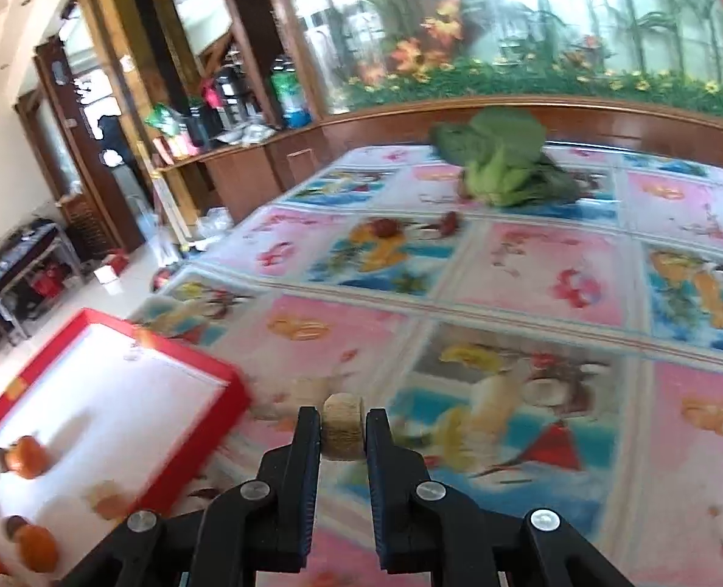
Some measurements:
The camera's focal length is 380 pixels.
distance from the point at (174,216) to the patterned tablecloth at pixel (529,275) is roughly 212.1 centimetres
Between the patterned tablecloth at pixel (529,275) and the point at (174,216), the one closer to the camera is the patterned tablecloth at pixel (529,275).
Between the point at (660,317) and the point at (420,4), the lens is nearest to the point at (660,317).
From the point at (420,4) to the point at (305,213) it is 103.2 centimetres.
